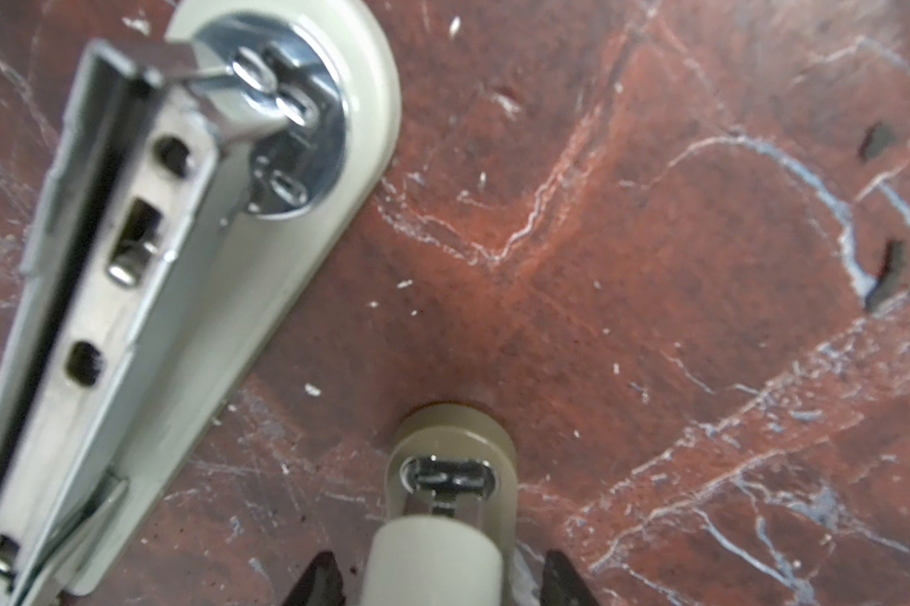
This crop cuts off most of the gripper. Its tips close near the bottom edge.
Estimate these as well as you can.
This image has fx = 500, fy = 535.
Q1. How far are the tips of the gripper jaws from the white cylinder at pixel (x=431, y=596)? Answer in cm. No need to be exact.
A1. Something like 2 cm.

